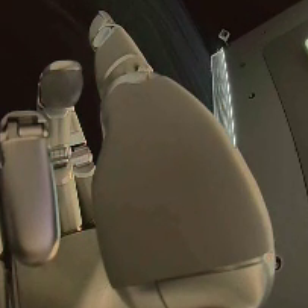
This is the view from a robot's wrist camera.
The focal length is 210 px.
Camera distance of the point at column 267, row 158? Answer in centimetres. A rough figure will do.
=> 164 centimetres.
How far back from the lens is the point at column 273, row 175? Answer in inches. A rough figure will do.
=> 61 inches.
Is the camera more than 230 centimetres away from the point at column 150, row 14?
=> Nope.
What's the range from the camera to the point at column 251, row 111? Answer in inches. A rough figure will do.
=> 79 inches.
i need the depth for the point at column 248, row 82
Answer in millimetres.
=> 2211 millimetres.
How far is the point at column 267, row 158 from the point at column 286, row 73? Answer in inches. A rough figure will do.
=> 35 inches.
